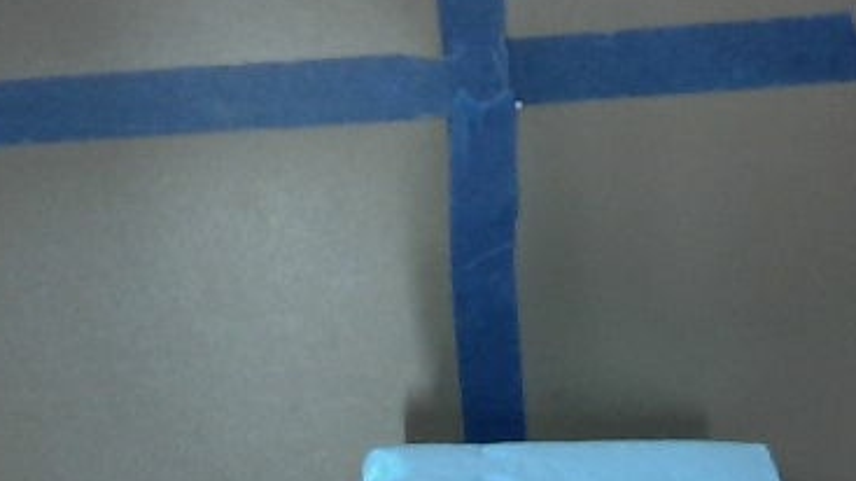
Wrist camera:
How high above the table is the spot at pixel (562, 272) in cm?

approx. 0.0 cm

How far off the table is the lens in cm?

approx. 16.0 cm

